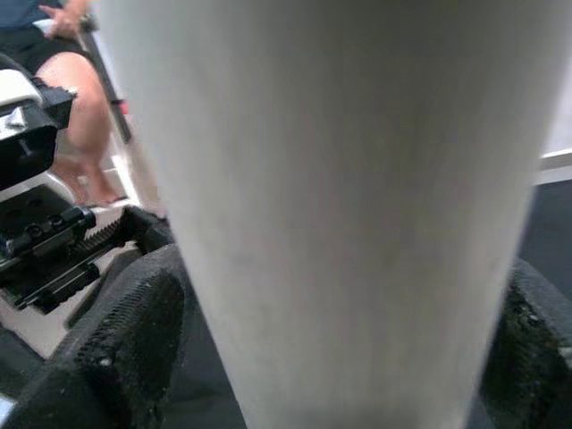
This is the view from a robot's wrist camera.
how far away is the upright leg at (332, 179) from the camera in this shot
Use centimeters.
4.5 centimetres
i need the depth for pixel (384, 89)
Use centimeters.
4.0 centimetres
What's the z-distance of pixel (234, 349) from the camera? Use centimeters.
6.7 centimetres
